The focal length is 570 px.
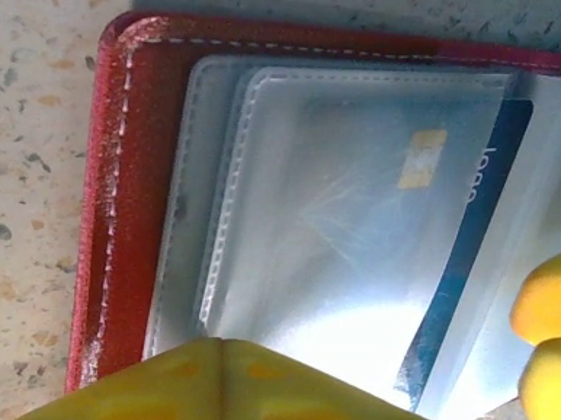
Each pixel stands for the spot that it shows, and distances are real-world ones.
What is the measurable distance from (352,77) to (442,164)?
30 millimetres

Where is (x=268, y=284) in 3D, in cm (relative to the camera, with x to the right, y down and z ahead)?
(-0.2, 1.2, 9.1)

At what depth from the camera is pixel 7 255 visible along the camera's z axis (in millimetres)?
76

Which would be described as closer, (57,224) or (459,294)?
(57,224)

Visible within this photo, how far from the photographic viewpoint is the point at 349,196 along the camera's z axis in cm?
9.1

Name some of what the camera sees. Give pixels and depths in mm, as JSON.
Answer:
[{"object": "blue-and-white credit card", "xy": [475, 208], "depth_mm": 115}]

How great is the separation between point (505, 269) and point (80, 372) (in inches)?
3.43

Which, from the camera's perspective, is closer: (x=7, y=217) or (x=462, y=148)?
(x=7, y=217)

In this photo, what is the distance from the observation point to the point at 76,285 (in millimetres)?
81

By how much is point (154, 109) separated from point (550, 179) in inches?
3.47

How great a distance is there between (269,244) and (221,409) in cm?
2.6

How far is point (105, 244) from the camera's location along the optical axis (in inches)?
3.01

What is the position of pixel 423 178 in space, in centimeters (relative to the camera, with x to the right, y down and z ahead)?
(2.4, -0.6, 10.0)

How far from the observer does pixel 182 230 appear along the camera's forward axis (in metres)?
0.080

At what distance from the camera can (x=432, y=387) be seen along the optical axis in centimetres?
13.8

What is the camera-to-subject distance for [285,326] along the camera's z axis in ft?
0.324

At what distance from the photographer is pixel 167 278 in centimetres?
8.3

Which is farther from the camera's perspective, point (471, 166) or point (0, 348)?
point (471, 166)
